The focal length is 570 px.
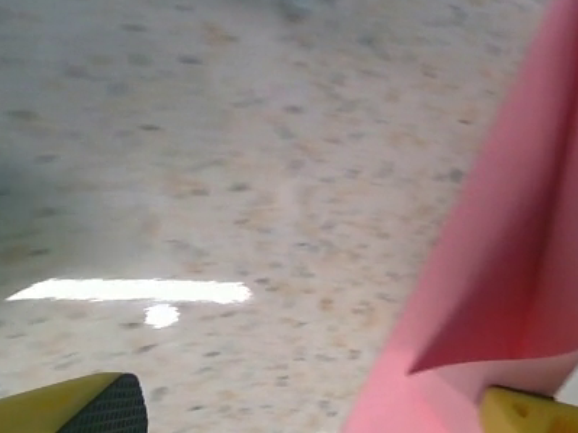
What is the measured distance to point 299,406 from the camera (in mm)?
166

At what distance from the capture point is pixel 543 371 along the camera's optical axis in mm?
169

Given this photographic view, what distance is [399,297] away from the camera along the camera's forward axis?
0.17 m

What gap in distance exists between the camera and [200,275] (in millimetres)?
130

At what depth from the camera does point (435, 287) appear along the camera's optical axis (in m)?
0.18

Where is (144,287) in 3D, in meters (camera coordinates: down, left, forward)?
(0.015, 0.030, 0.124)

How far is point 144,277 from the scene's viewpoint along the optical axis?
12.3 centimetres

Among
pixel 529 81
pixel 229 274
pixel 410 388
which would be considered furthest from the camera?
pixel 410 388

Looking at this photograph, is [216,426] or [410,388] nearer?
[216,426]

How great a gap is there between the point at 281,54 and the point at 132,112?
0.03m

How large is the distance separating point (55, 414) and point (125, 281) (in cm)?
4.4

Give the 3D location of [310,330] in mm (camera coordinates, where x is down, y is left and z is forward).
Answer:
(31, -6, 155)

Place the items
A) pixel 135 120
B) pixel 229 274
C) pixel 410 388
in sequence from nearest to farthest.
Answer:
pixel 135 120, pixel 229 274, pixel 410 388

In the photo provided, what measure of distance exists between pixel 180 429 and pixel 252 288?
41 millimetres

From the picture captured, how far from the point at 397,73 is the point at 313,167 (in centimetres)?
3.1

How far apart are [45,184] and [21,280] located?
0.02m

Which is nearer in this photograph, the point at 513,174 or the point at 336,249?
the point at 336,249

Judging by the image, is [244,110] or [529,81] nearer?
[244,110]

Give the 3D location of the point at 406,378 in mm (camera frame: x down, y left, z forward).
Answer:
(55, -40, 188)

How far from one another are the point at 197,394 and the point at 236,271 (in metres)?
0.03

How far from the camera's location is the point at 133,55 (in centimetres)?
10.3

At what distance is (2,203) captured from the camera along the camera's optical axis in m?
0.10

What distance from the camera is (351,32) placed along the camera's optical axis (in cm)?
12.3
